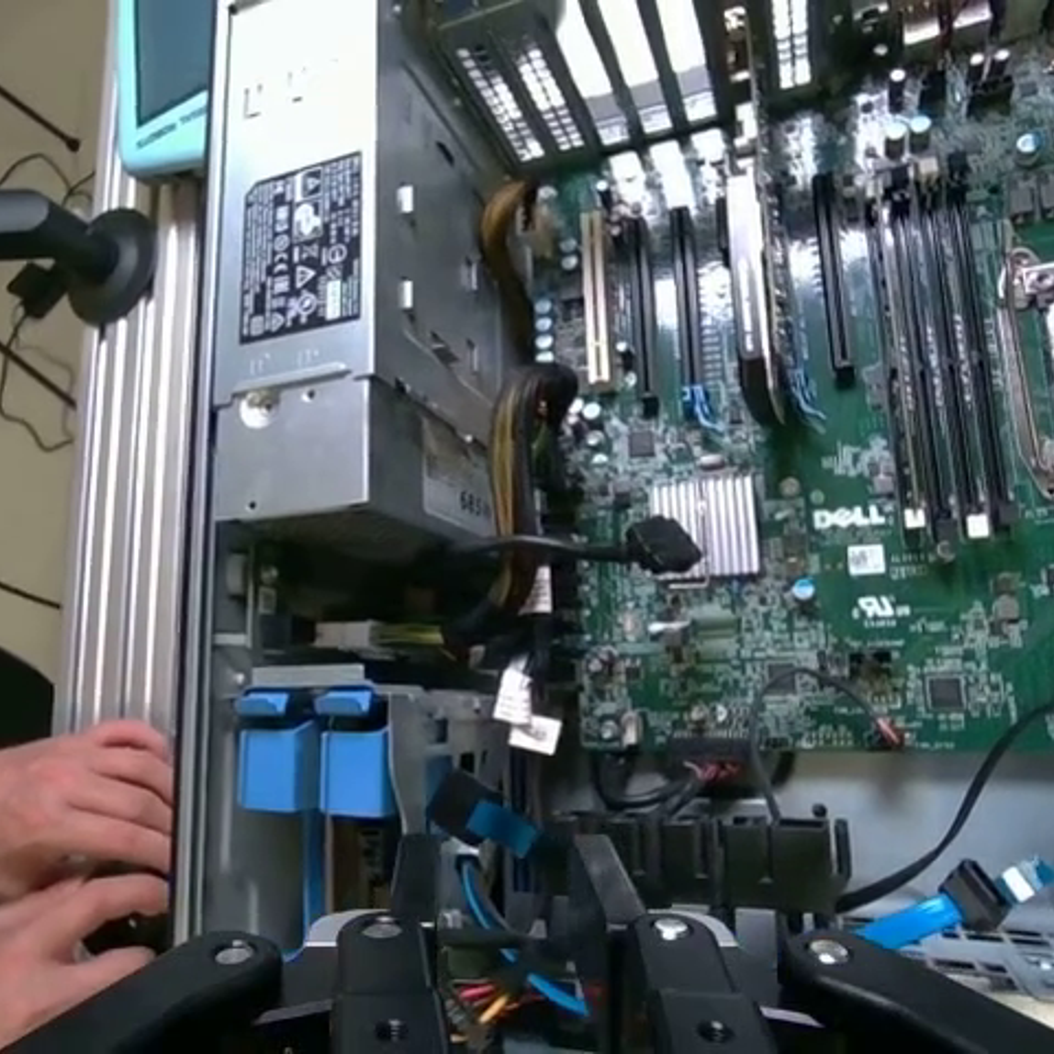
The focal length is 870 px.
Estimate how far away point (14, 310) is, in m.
2.052
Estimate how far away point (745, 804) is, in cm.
36.4
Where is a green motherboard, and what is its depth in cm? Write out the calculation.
Position in the image: (855, 341)
Endpoints: (839, 104), (839, 677)
Size in the image = 677 − 104 = 573 px
Actual size ≈ 25.3 cm
Distance from the camera = focal length × actual size / size in the image = 870 × 25.3 / 573 = 38.4 cm
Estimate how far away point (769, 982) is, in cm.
9.5
